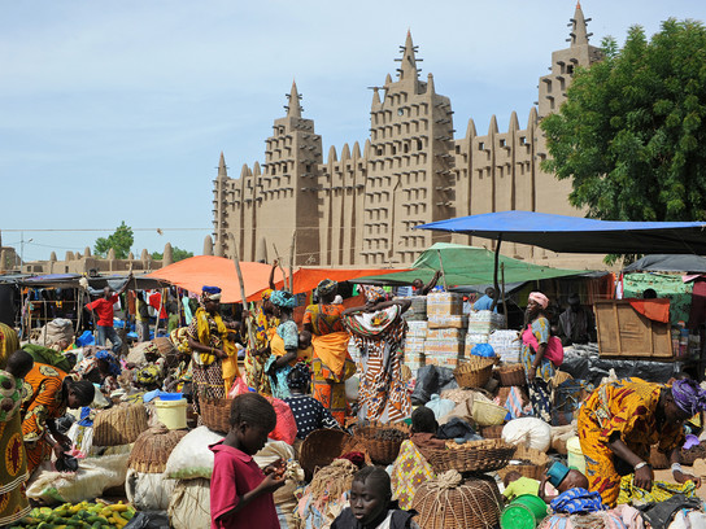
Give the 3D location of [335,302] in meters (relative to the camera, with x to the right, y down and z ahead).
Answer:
(-0.18, 0.40, 8.32)

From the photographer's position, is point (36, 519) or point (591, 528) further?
point (36, 519)

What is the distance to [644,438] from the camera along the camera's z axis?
14.5ft

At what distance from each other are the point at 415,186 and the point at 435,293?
80.6 feet

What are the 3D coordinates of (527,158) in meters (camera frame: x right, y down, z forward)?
(6.76, -4.10, 30.94)

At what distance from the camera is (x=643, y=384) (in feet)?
14.3

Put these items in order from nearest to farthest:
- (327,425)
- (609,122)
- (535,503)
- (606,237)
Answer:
(535,503) < (327,425) < (606,237) < (609,122)

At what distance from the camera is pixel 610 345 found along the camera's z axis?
10743 millimetres

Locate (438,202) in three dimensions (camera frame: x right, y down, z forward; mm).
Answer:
(3753, -2724, 35216)

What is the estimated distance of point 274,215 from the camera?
43.5 m

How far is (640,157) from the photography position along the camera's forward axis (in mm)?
16092

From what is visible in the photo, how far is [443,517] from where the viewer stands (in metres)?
4.65

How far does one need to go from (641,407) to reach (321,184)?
3865 centimetres

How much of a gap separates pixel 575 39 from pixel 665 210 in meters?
15.7

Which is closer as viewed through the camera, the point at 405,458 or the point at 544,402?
the point at 405,458

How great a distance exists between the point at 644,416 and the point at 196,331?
4.38 metres

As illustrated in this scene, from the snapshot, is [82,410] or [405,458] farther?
[82,410]

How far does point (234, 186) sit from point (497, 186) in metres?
19.3

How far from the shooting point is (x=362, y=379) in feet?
27.3

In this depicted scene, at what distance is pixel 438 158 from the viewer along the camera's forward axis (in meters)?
35.4

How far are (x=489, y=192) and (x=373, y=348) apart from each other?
25.5m

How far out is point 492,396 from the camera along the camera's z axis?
31.0 feet

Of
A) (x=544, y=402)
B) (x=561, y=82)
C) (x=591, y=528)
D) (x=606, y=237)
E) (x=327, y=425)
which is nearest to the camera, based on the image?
(x=591, y=528)
